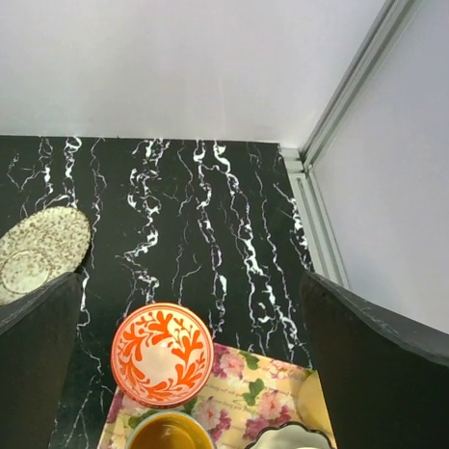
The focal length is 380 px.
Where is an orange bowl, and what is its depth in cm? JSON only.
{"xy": [162, 353], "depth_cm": 46.5}
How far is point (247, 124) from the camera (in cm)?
67.4
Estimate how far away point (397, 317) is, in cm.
9.8
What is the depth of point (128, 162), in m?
0.643
